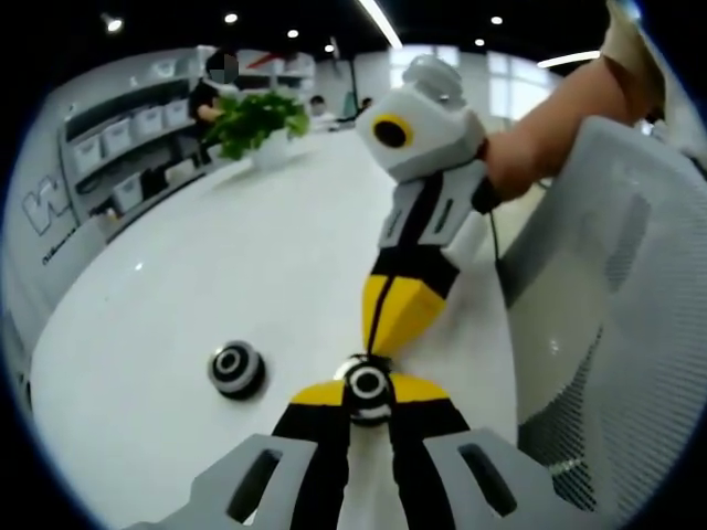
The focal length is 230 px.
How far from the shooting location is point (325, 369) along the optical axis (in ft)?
0.49

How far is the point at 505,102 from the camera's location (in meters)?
3.09

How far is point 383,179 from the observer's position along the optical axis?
0.44 meters

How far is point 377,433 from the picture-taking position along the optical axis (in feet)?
0.37

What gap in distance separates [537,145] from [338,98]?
506.2cm

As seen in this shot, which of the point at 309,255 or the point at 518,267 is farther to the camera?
the point at 309,255

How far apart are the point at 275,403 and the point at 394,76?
5194 mm

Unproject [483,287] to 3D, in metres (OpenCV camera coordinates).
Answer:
(0.109, 0.014, 0.193)

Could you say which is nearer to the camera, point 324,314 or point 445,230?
point 445,230

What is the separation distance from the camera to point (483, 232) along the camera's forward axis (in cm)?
11.8

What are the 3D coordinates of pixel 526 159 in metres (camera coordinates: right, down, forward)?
(0.129, -0.089, 0.137)

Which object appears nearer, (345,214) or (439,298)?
(439,298)

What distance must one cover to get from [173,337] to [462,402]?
258mm

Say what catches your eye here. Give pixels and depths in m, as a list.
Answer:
- wheel (367, 387): 0.122 m

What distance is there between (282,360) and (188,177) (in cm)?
243.3

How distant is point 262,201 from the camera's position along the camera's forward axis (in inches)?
16.84

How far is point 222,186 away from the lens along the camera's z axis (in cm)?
63.3

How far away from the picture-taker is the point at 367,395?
117 mm
